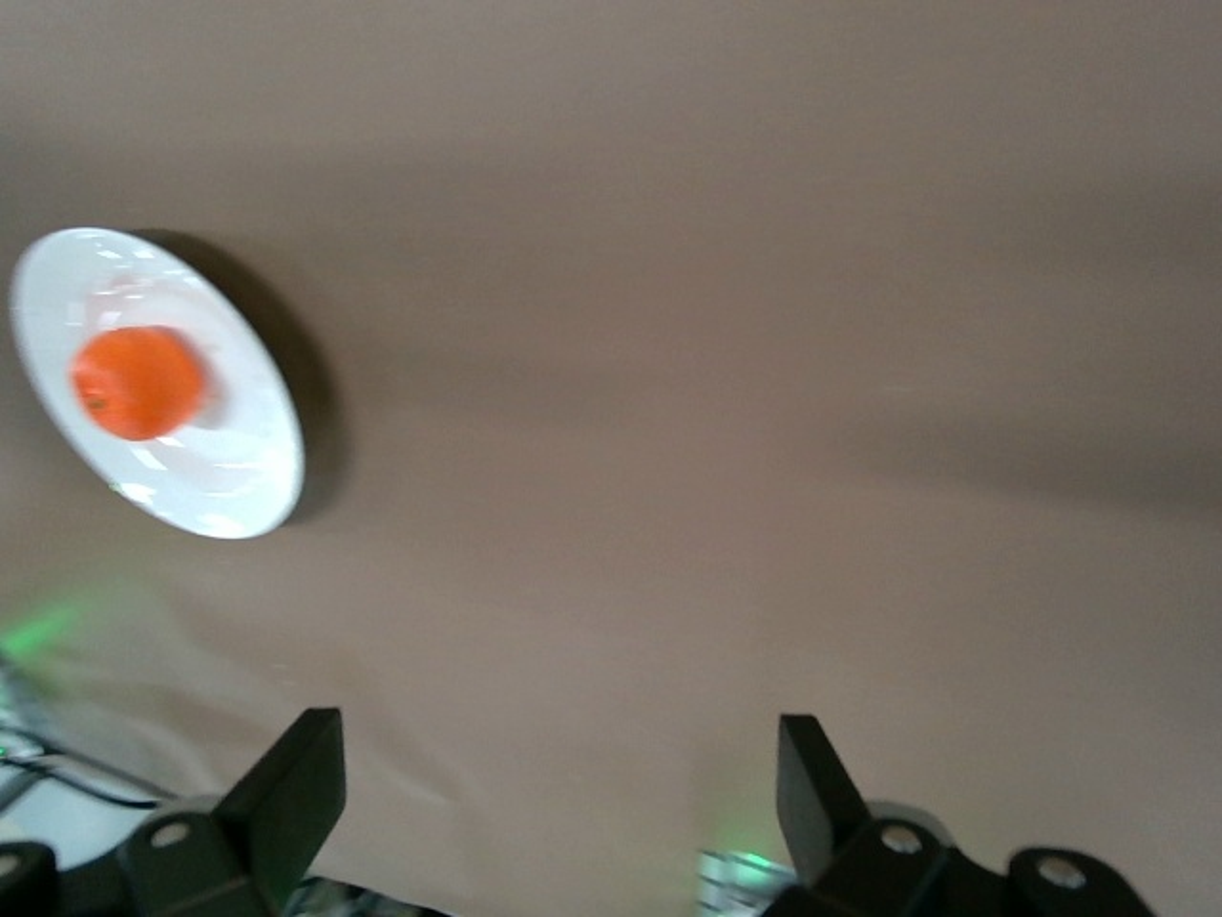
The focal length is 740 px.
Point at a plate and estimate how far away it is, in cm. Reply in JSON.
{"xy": [230, 480], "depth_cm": 52.9}
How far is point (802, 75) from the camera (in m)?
0.305
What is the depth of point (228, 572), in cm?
61.5
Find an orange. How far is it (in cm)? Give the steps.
Pixel: (136, 383)
Opposite edges: (84, 409), (195, 354)
Size in the image = √((195 − 84)² + (409 − 354)²) = 124 px
Physical size ≈ 7.4 cm
Distance = focal length × physical size ÷ size in the image = 740 × 7.4 ÷ 124 = 44.2 cm
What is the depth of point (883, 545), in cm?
40.0
